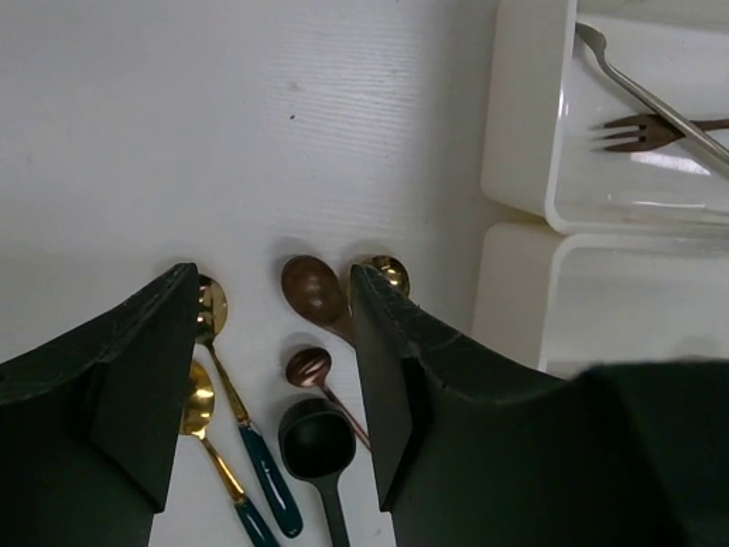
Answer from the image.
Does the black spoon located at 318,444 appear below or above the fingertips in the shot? Below
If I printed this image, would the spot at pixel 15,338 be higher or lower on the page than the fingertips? Lower
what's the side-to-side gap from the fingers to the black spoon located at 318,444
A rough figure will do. Right 22 mm
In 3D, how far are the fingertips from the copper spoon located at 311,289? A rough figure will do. 171 mm
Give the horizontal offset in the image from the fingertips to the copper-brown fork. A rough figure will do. Right 237 mm
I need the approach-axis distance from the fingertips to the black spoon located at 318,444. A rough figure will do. 19 mm
